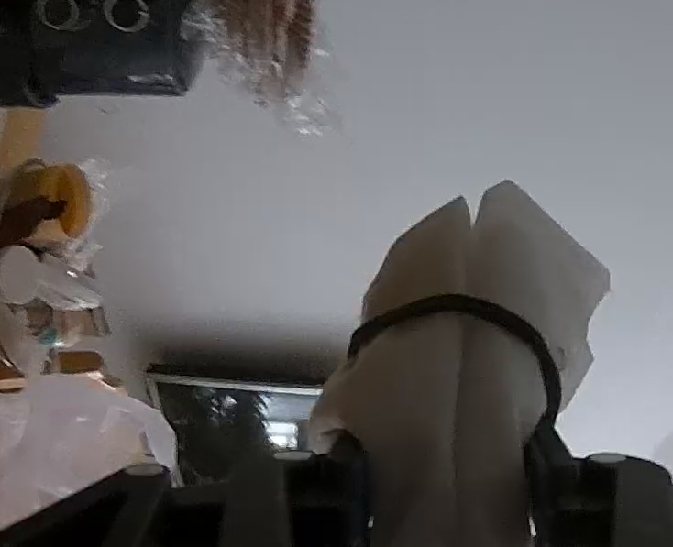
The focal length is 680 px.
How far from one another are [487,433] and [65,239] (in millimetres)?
673

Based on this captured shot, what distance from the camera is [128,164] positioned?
1097 mm

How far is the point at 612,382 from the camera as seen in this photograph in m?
1.61

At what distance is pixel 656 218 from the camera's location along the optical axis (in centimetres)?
120.1

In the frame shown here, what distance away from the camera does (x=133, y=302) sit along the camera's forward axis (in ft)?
4.39

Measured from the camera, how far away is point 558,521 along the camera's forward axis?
0.10m

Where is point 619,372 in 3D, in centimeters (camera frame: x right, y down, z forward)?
(69.2, 24.9, 157.2)

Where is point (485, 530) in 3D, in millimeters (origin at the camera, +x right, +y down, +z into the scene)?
(24, 43, 107)

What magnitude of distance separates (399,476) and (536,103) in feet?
3.27

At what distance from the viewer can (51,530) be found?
8.3 cm

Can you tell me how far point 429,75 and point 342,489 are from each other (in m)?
0.94

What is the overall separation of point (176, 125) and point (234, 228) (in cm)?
23.7

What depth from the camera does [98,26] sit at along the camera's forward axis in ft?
1.51

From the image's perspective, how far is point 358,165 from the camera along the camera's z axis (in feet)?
3.63

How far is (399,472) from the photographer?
114 millimetres

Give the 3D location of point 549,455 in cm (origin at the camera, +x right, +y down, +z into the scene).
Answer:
(3.5, 3.1, 10.8)
